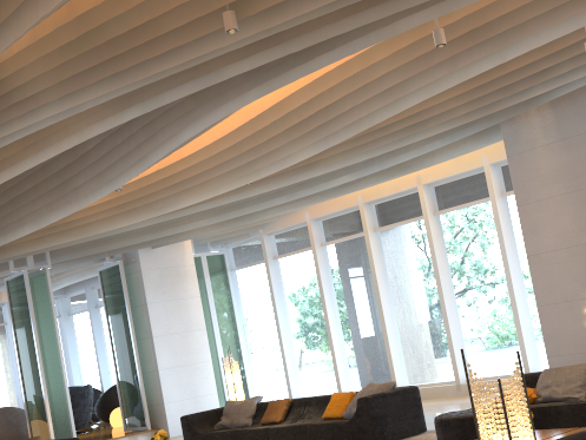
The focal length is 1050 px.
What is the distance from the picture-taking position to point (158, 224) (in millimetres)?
17619

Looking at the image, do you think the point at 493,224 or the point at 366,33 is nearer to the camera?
the point at 366,33

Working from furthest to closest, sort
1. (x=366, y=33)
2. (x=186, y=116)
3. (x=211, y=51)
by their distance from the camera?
(x=186, y=116) → (x=366, y=33) → (x=211, y=51)

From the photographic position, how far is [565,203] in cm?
1259

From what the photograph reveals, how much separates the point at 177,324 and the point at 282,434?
6874 millimetres

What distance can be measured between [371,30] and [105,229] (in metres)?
8.63

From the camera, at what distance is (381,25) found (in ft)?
26.6

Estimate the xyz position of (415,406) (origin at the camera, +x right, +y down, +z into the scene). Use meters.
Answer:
(1.44, 2.20, 12.37)

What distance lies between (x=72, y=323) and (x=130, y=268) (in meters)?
7.61

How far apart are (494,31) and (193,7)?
3187 mm

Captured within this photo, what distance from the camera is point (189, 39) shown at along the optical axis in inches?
294

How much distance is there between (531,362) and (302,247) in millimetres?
5406

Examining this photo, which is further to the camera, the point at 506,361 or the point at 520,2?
the point at 506,361

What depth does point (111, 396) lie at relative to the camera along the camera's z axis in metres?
22.7

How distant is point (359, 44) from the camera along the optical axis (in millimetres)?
8317

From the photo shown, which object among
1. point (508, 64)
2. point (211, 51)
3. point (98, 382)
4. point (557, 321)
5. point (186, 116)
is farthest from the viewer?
point (98, 382)

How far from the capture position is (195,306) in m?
19.9

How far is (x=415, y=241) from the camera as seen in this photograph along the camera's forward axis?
17.8 meters

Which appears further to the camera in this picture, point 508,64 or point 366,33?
point 508,64

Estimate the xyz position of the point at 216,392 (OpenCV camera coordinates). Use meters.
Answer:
(-1.47, 3.29, 19.80)

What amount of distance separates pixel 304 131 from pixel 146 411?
28.9 ft

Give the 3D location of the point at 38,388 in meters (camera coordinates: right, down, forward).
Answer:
(-4.47, 2.96, 17.99)

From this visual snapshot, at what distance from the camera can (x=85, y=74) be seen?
26.5ft
